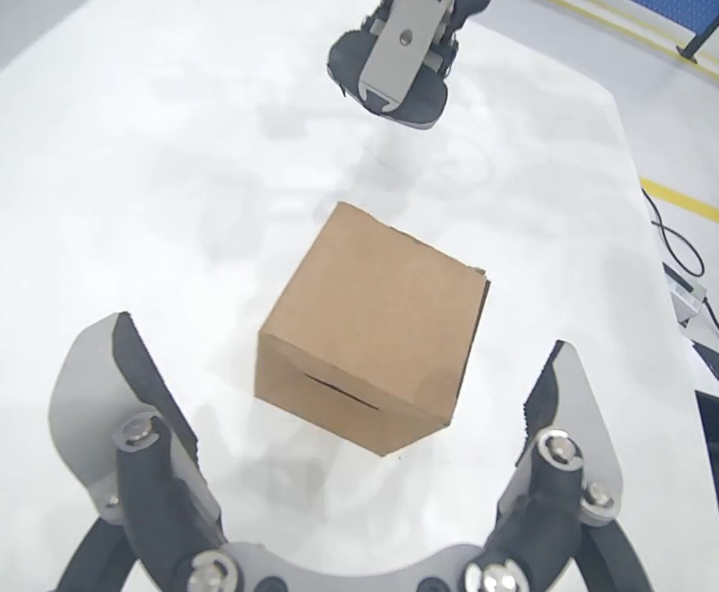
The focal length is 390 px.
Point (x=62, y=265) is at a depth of 215 millimeters.
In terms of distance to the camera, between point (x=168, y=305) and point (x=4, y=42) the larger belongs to point (x=4, y=42).
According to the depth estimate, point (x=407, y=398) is 143 millimeters from the camera.
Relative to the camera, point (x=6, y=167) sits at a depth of 236 millimeters.
